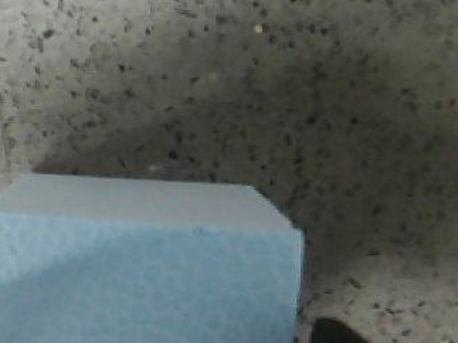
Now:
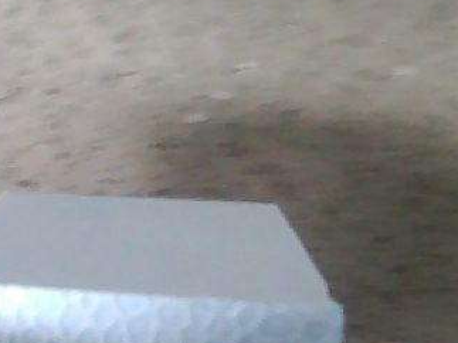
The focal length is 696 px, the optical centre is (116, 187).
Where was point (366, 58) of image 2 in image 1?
out of view
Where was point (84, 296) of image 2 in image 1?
moved
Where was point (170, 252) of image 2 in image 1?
moved
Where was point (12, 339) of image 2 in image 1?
moved
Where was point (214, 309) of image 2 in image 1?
moved
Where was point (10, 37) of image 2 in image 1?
out of view
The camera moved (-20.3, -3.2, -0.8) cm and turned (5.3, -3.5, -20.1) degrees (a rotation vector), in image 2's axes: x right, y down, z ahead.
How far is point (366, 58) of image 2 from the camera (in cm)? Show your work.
In image 1: out of view, so can't triangulate
Depth: about 21.3 cm
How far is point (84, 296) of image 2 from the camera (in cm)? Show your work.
In image 1: it moved, so can't triangulate
Depth: about 9.7 cm
